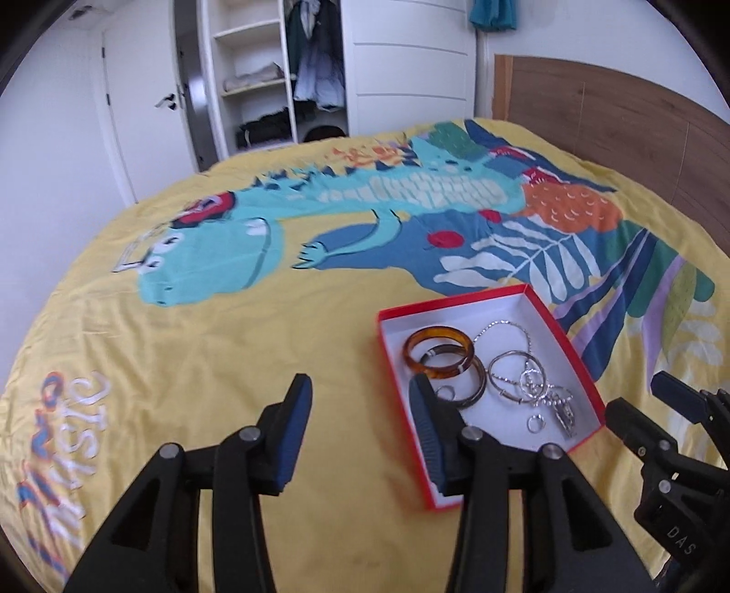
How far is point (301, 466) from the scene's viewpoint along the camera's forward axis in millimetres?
223

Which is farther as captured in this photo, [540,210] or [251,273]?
[540,210]

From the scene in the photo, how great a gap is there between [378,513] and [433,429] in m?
0.171

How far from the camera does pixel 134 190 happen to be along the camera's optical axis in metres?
1.539

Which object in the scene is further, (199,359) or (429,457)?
(199,359)

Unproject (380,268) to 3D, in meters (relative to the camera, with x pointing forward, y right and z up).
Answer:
(0.395, 0.027, 0.055)

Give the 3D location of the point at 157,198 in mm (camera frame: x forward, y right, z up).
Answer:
(828, -805, 432)

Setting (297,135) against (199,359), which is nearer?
(199,359)

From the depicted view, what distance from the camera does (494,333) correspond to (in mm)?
310

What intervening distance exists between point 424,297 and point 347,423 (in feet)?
0.607

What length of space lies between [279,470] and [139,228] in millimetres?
928

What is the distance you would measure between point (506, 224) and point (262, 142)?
4.576ft

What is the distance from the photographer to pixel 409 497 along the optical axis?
0.196 meters

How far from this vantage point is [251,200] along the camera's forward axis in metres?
0.618

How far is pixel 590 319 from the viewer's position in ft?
0.959

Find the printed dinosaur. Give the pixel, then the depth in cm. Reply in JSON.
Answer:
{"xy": [204, 263], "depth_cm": 45.0}

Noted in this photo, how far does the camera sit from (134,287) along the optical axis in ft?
1.368

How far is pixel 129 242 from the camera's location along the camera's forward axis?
0.573 metres
